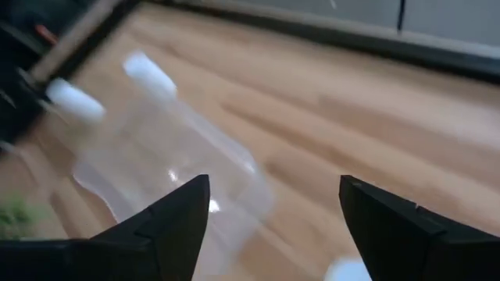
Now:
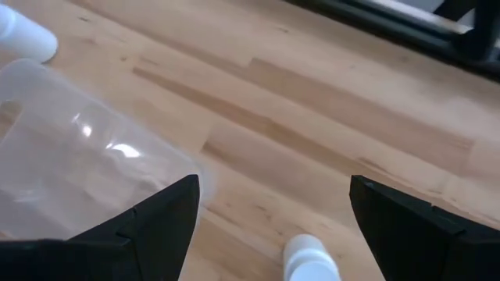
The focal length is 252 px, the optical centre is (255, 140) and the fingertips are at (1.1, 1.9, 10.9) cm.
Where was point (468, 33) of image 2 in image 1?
out of view
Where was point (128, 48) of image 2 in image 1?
[220, 89]
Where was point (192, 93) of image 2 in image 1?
[266, 124]
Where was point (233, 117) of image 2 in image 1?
[299, 144]
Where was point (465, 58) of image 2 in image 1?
out of view
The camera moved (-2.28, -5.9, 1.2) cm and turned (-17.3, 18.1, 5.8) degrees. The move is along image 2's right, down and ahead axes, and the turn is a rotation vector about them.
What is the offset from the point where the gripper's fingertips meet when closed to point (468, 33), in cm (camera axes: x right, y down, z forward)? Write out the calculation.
Same point in image 1: out of view, so can't triangulate
Depth by eye: about 22.7 cm
Right of the camera: about 19.5 cm
Down from the camera: about -9.7 cm
Offset = (right, down, depth) - fingertips = (19.5, -9.7, 22.7) - (1.1, 1.9, 10.9) = (18.4, -11.6, 11.8) cm
Between the fingers? no
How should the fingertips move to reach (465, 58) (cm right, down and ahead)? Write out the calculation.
Same point in image 1: out of view, so can't triangulate
Depth by eye: about 23.1 cm
Right of the camera: about 19.6 cm
Down from the camera: about -7.6 cm
Offset = (right, down, depth) - fingertips = (19.6, -7.6, 23.1) - (1.1, 1.9, 10.9) = (18.5, -9.5, 12.2) cm
Between the fingers? no
